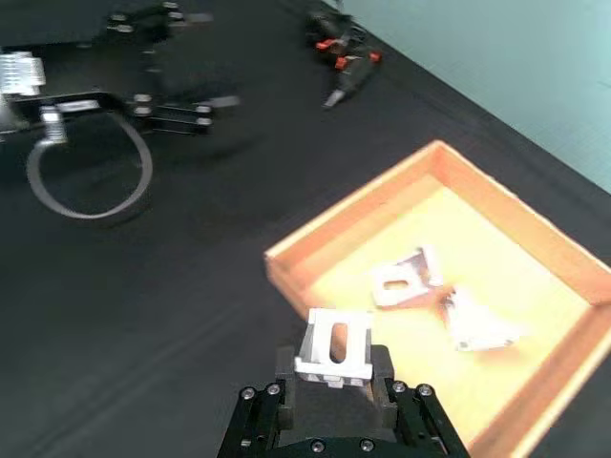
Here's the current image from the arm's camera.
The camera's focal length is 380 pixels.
Not the pixel distance, the real one: how far is the spot at pixel (341, 76) from the spot at pixel (456, 114)? Answer in m. Leave out the unit.
0.139
How far away does the spot at pixel (460, 176) sit from the point where this was shot? Answer in m. Leave out the unit.
0.349
Give me the depth of the spot at pixel (341, 76). Answer in m. Leave out the unit.
0.420
What is the direct line distance between the spot at pixel (579, 185) and the spot at pixel (185, 170)? Answer in m. Leave out the unit.
0.394
Is the spot at pixel (456, 114) or is the spot at pixel (86, 82) the farther one from the camera?
spot at pixel (456, 114)
